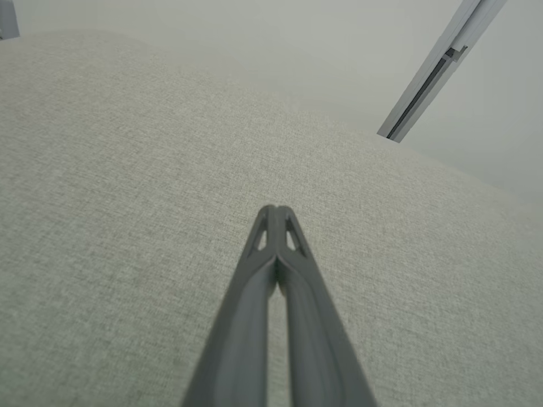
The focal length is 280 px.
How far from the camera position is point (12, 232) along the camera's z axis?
141 millimetres

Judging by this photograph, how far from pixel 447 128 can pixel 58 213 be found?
780mm

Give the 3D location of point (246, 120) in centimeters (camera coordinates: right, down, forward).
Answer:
(-2.6, -8.7, 28.9)

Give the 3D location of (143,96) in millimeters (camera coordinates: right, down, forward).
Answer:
(-121, -102, 263)

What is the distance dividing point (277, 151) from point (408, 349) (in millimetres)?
185

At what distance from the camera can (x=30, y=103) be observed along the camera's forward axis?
0.211 metres

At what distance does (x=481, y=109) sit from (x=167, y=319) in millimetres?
784

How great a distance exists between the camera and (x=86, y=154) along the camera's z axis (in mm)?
190

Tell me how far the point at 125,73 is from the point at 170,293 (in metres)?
0.253

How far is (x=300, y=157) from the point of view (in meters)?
0.268

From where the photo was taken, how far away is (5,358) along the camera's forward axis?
0.109 m

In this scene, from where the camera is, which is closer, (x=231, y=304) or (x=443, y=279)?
(x=231, y=304)

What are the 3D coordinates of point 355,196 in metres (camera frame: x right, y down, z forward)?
(0.076, -0.006, 0.247)

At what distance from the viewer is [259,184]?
0.716 feet

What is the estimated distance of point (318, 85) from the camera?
25.61 inches

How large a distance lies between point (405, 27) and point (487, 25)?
6.46 inches

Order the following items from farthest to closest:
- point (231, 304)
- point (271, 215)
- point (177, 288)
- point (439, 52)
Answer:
point (439, 52) → point (177, 288) → point (271, 215) → point (231, 304)

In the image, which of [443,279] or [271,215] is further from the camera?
[443,279]

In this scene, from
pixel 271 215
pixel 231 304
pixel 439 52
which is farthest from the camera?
pixel 439 52

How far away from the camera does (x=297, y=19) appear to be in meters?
0.573

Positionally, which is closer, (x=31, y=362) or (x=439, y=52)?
(x=31, y=362)

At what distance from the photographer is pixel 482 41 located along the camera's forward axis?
536 millimetres

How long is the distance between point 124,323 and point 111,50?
333 millimetres
